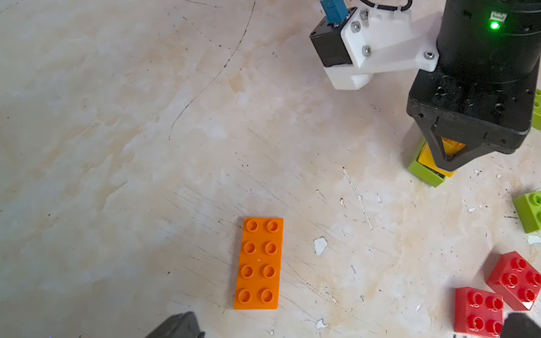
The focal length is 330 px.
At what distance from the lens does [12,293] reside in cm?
27.7

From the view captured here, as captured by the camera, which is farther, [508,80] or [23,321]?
[23,321]

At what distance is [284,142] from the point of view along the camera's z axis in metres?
0.309

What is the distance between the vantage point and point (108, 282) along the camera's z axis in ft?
0.903

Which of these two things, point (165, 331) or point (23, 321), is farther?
point (23, 321)

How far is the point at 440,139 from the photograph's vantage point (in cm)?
22.7

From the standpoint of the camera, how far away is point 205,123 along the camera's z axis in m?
0.319

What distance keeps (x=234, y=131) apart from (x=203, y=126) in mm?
28

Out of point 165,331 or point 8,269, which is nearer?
point 165,331

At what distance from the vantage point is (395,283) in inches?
10.26

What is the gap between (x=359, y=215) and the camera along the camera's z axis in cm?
28.2

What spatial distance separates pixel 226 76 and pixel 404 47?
19.2 cm

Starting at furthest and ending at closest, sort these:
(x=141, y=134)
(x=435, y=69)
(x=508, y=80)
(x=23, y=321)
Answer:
(x=141, y=134) → (x=23, y=321) → (x=435, y=69) → (x=508, y=80)

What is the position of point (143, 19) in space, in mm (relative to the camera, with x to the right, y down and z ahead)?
(-125, -144, 363)

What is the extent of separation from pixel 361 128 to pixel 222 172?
135 millimetres

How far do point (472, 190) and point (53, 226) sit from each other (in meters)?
0.352

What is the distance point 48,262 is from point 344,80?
0.248 meters

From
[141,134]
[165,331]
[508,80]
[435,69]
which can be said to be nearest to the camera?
[165,331]

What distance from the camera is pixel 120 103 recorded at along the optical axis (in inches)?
12.94

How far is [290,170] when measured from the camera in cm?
29.9

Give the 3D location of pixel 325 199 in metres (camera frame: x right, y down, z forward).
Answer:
(0.050, 0.025, 0.289)

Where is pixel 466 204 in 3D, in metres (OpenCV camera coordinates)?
(0.184, 0.032, 0.280)

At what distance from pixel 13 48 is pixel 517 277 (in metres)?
0.479
